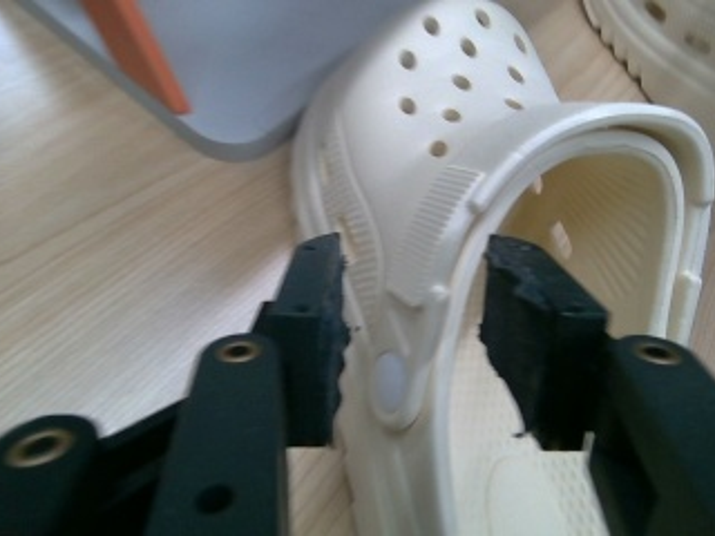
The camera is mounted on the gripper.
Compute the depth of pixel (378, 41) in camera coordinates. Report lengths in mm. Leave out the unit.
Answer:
186
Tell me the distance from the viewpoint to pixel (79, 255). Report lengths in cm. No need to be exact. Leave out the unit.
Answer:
18
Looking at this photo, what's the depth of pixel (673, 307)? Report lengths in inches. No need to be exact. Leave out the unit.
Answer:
5
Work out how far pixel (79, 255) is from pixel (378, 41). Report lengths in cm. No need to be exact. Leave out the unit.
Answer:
14
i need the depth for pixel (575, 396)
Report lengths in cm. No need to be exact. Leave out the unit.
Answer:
8
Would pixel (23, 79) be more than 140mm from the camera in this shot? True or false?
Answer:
True.
